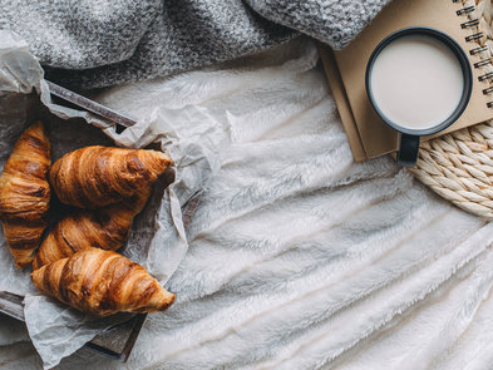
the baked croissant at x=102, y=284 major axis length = 4.4 in
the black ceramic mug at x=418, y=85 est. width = 3.6 in
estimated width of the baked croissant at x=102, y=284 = 2.0 in
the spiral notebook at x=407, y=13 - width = 6.1 in
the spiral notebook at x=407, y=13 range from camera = 33.1 in
